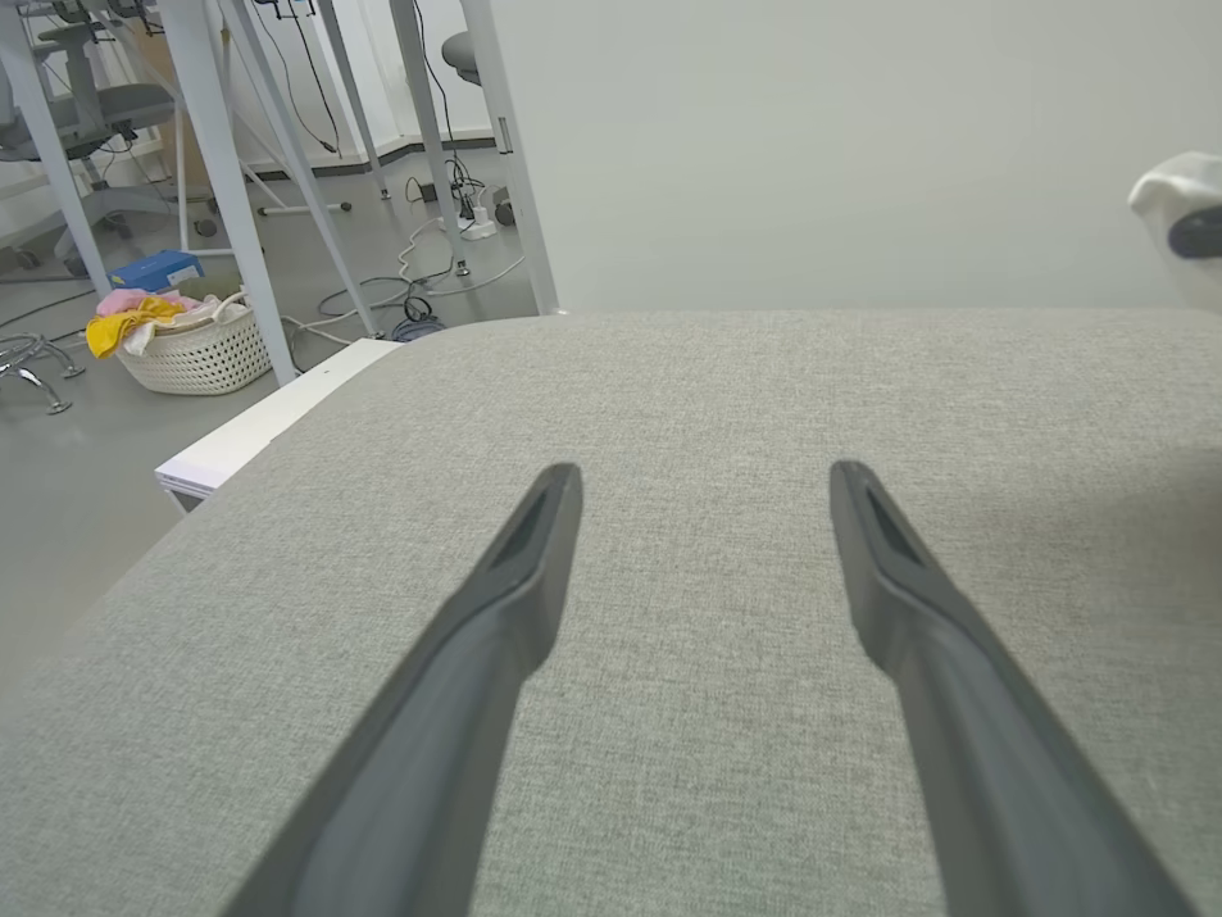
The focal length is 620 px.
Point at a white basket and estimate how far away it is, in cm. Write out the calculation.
Position in the image: (203, 361)
Endpoints: (188, 330), (199, 394)
Apparent span = √((199 - 188)² + (394 - 330)²) = 65 px
True span ≈ 12.5 cm
Distance from the camera = focal length × true span / apparent span = 620 × 12.5 / 65 = 119.2 cm
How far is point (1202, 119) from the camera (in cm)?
49.4
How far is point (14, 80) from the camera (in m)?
1.11
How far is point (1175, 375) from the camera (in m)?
0.31
